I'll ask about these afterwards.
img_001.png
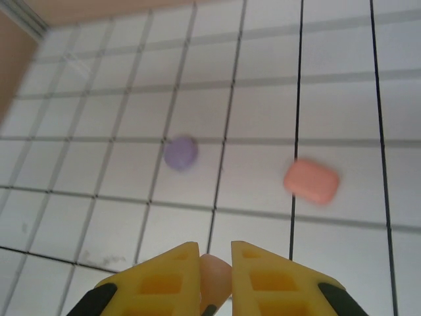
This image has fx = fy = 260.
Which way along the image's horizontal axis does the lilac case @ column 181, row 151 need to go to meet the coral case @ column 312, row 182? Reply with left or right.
Right
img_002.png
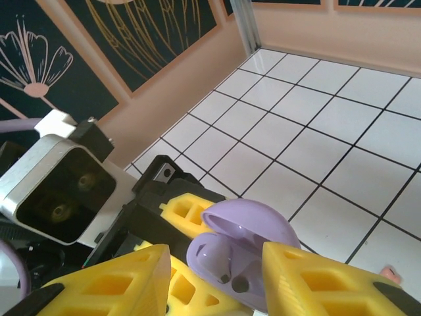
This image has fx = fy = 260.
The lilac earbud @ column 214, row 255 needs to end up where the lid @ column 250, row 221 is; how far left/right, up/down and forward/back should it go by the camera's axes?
Right by 0.6 in, up by 0.6 in and back by 0.1 in
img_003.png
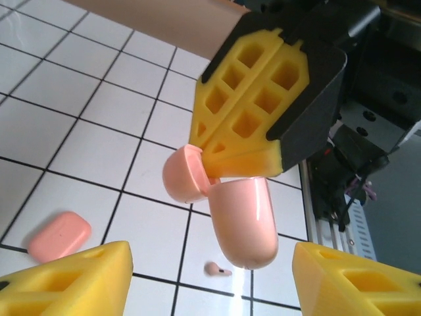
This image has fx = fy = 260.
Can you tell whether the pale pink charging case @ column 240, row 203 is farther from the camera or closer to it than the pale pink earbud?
Closer
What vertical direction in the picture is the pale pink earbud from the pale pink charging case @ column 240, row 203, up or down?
Down
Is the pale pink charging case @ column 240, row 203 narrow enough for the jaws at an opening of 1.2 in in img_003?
Yes
